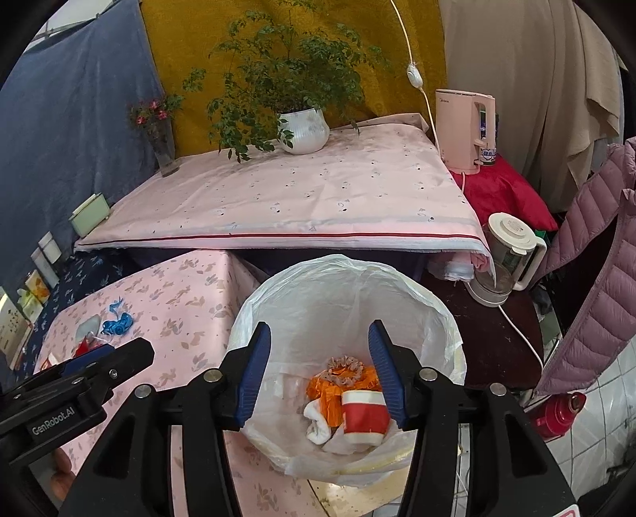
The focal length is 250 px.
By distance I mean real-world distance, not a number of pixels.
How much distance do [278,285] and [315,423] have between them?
0.718ft

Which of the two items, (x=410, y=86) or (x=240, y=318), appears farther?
(x=410, y=86)

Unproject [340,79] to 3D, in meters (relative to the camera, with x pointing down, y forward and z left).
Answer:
(-0.538, 0.556, -0.059)

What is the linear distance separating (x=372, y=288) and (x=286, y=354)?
158mm

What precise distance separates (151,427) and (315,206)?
0.40 metres

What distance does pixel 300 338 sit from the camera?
1.203 ft

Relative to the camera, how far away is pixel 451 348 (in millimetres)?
207

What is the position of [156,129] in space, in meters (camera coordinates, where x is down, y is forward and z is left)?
(-0.645, 0.828, 0.758)

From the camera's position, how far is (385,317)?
33.5cm

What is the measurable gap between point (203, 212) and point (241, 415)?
0.50 meters

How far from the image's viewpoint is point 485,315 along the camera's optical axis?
517 millimetres

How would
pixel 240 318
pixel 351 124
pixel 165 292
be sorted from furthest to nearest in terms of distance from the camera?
pixel 351 124 → pixel 165 292 → pixel 240 318

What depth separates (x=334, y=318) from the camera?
36.9 cm

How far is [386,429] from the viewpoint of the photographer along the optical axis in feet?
0.99

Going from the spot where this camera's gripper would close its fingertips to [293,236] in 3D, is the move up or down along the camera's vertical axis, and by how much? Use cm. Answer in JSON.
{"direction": "up", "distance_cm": 8.5}

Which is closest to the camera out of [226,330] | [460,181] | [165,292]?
[226,330]

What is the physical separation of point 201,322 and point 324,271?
0.604 feet

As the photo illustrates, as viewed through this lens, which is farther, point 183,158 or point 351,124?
point 183,158

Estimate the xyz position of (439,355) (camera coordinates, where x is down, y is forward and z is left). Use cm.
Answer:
(9.4, 22.8, -12.8)

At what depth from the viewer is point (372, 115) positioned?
767 millimetres

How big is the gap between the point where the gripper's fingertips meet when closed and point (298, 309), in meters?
0.21

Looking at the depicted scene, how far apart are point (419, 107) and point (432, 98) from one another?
6.4cm

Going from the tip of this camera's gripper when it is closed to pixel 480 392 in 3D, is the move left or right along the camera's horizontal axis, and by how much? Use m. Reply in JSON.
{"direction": "right", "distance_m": 0.056}

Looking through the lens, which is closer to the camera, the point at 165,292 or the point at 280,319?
the point at 280,319

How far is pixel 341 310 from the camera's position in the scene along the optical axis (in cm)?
36.0

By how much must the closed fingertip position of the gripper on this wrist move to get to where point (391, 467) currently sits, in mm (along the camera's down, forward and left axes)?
(122, 13, -56)

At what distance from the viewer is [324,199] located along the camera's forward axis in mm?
431
